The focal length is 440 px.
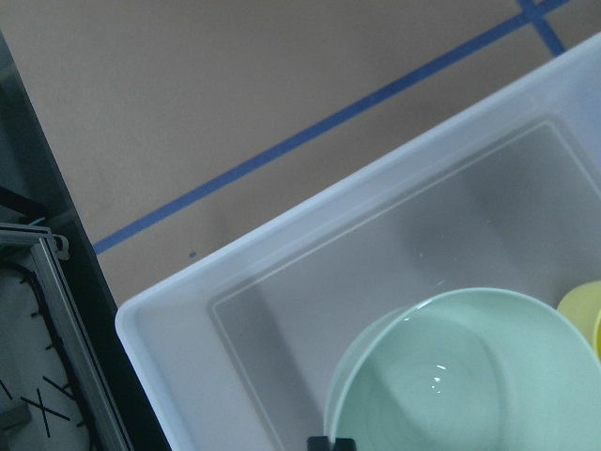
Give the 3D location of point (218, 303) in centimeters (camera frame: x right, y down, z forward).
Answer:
(-6.5, 5.9, 34.4)

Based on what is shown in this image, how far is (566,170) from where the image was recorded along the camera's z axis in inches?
12.07

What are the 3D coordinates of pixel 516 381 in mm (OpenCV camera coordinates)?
(106, 75, 215)

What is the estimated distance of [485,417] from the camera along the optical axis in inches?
8.73

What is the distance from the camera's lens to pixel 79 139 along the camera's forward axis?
0.380 meters

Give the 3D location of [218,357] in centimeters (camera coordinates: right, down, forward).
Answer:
(-6.3, 9.9, 33.4)

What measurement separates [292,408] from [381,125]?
22.4 centimetres

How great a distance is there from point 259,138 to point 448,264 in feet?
0.572

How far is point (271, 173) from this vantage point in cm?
34.7

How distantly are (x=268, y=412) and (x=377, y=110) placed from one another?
0.245 m

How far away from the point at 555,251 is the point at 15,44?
1.603 feet

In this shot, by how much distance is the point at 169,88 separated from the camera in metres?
0.368

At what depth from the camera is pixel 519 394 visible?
214 mm

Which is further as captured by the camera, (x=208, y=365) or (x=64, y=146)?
(x=64, y=146)

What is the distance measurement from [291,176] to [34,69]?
26.2 centimetres

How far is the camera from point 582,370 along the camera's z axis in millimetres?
190

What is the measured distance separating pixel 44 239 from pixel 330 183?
113.8 centimetres

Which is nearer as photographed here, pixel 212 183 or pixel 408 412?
pixel 408 412

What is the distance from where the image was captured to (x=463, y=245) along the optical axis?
1.035 ft

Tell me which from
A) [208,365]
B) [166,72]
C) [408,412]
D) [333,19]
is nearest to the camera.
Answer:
[408,412]

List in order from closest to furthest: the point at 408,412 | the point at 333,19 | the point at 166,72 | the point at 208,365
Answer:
the point at 408,412
the point at 208,365
the point at 333,19
the point at 166,72

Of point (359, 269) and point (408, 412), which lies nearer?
point (408, 412)

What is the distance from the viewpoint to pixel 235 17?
0.363 metres
